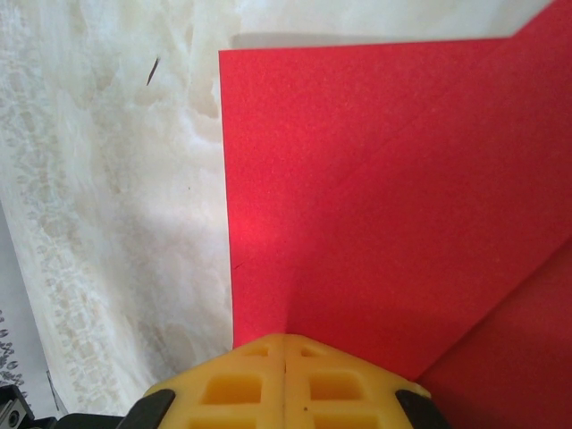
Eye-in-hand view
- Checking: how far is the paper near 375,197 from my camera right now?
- 6.5 centimeters
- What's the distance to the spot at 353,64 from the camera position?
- 6.1 centimeters
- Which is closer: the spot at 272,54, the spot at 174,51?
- the spot at 272,54
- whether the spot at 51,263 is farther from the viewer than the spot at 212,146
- yes
